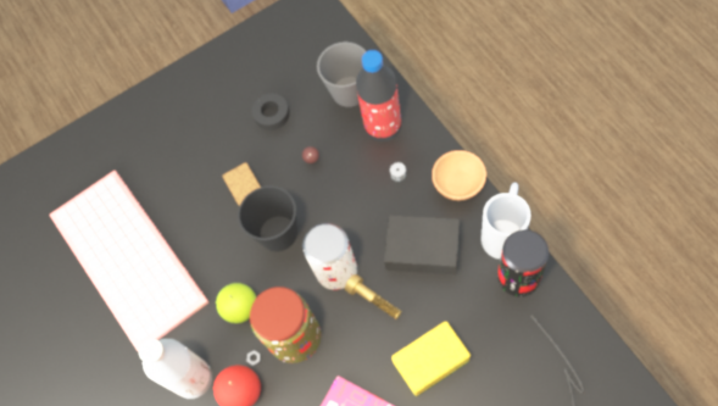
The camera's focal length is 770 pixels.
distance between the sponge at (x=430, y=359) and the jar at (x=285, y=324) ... 22.2 cm
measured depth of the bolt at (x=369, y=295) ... 118.9 cm
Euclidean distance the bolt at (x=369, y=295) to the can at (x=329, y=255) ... 11.5 cm
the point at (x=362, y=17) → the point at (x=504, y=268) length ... 164.8 cm
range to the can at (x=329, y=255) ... 111.8 cm
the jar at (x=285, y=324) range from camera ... 106.8 cm
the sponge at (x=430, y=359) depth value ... 112.2 cm
